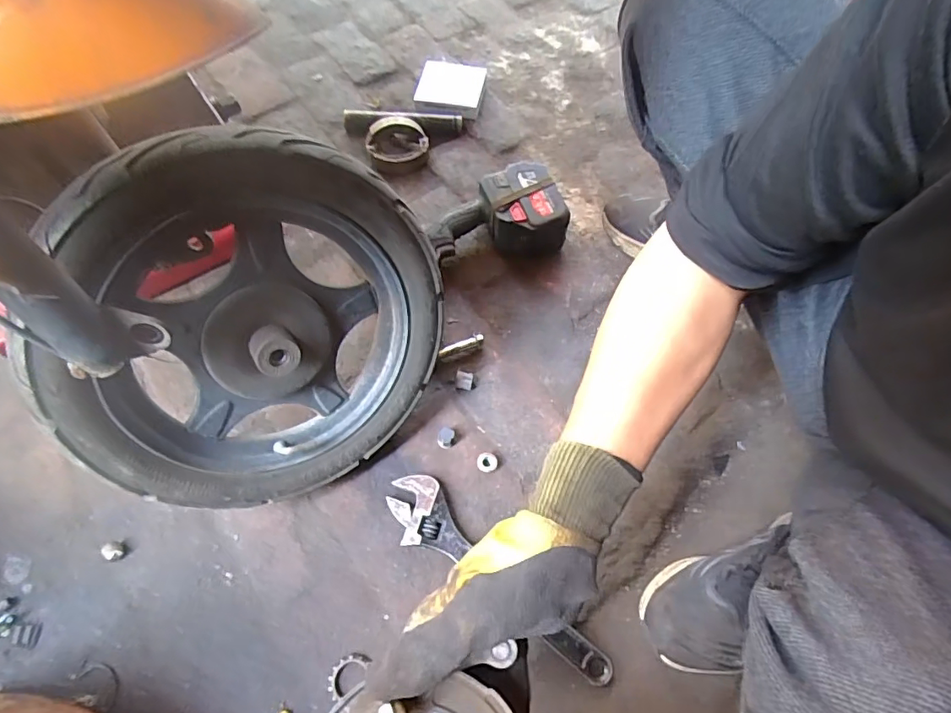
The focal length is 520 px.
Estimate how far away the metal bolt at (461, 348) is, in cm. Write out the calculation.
Endpoints: (438, 358), (484, 339)
Real size ≈ 6.4 cm
Apparent size = √((484 - 438)² + (358 - 339)²) = 50 px
Depth = focal length · real size / apparent size = 520 · 6.4 / 50 = 66.6 cm
